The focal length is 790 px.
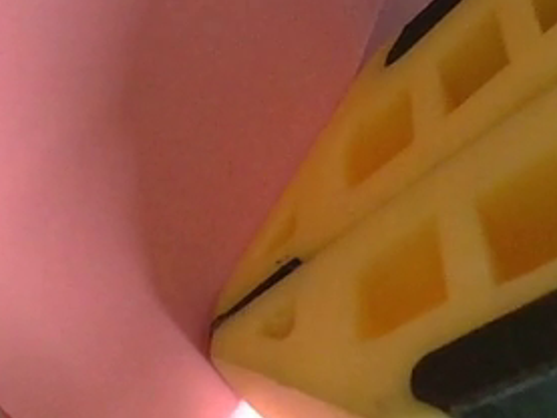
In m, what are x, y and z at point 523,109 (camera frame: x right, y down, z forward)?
(0.019, -0.008, 0.066)

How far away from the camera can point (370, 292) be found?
0.070 m

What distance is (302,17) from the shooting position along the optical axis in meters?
0.094

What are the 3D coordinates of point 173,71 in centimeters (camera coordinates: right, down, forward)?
(-1.1, -1.4, 8.2)

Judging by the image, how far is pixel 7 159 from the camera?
0.070 meters

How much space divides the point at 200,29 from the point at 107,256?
0.026m

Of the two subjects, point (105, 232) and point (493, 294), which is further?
point (105, 232)

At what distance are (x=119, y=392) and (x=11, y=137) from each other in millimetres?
29

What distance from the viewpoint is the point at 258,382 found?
7.7 centimetres

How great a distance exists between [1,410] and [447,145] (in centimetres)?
5.0

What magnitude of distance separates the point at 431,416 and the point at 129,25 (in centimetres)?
4.7

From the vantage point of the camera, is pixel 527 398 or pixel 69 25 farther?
pixel 69 25

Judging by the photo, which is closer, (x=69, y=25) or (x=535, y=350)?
(x=535, y=350)

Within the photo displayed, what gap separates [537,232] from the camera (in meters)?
0.058

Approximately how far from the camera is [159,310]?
8.4 centimetres

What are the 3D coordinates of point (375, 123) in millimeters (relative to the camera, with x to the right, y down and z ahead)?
(10, -9, 86)

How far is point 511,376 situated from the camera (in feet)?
0.168

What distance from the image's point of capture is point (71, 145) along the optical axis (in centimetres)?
7.4

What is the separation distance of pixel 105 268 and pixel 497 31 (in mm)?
44

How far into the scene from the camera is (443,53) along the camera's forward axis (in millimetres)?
81

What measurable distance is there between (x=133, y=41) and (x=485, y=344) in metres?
0.045
